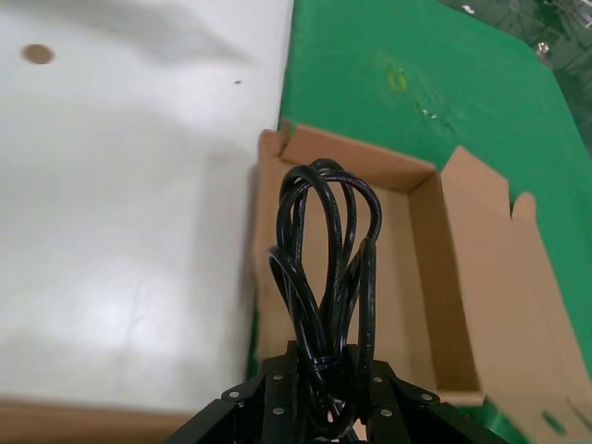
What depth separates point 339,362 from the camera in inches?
5.44

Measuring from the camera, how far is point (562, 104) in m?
0.736

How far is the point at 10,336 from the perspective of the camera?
9.96 inches

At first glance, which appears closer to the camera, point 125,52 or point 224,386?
point 224,386

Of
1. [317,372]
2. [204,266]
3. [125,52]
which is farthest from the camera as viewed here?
[125,52]

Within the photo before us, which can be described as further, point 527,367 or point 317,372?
point 527,367

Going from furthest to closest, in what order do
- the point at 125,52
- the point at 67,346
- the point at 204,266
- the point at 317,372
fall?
the point at 125,52 > the point at 204,266 > the point at 67,346 > the point at 317,372

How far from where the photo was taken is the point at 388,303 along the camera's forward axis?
37.1 cm

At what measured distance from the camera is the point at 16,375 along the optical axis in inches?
9.64

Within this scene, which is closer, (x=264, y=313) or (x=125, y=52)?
(x=264, y=313)

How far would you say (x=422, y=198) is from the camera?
42.5 cm

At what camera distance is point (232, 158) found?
15.22 inches

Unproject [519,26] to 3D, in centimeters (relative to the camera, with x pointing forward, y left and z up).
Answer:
(312.7, -193.3, 172.8)

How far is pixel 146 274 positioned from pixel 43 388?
104mm

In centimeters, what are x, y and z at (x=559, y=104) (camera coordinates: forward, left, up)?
(73.2, -53.3, 24.5)

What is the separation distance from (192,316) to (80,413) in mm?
110

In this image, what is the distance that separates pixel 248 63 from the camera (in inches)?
18.18

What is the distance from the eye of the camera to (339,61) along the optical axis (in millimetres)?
521

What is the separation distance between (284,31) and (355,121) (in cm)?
17.6

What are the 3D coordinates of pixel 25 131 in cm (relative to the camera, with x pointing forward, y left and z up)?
(32.0, 24.4, 8.3)

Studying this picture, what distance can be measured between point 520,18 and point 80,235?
4.064 metres

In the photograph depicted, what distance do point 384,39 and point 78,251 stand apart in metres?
0.549

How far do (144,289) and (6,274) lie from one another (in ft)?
0.320
